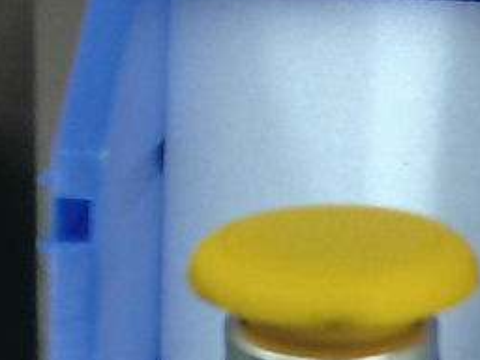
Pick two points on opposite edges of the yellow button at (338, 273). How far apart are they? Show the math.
Physical span ≈ 4.5 cm
Edge pixels: (190, 273), (479, 273)
Span in pixels = 479 - 190 = 289 px
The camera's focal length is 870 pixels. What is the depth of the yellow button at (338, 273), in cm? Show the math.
Distance = focal length × physical span / span in pixels = 870 × 4.5 / 289 = 13.5 cm
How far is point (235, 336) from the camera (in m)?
0.128
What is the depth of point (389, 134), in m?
0.307
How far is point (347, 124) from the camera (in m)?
0.307
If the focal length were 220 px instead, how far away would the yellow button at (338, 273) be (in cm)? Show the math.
Distance = focal length × physical span / span in pixels = 220 × 4.5 / 289 = 3.4 cm
